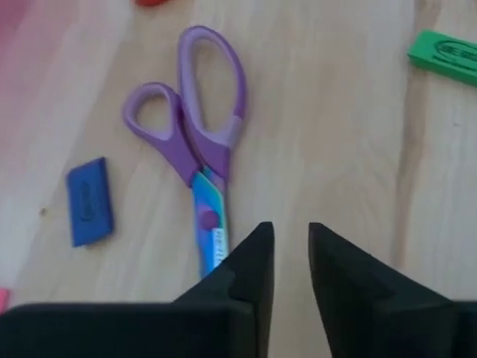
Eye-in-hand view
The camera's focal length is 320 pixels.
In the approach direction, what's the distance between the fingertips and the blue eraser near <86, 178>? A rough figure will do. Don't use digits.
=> Seven centimetres.
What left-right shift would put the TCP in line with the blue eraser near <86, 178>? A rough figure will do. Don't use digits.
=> Eleven centimetres to the left.
